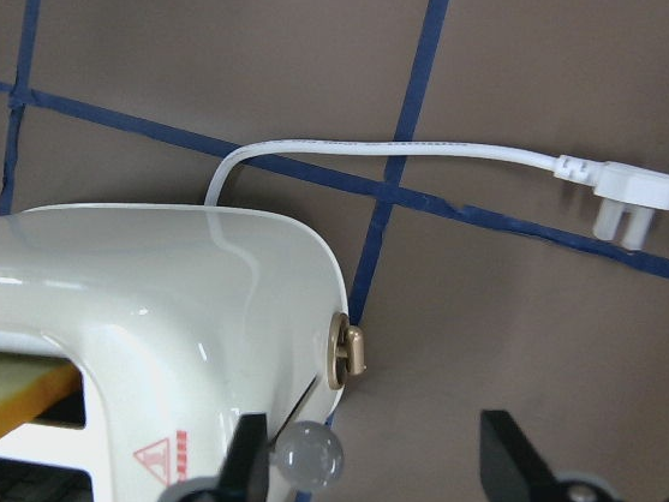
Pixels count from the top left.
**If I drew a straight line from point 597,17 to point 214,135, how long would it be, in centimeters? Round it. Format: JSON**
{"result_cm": 21}

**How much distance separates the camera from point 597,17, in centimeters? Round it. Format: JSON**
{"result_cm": 27}

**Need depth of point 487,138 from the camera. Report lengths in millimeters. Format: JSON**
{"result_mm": 294}

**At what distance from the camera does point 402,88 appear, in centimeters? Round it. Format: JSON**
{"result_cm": 30}

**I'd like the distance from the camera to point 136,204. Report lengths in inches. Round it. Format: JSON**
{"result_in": 13}

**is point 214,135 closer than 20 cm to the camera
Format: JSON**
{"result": false}

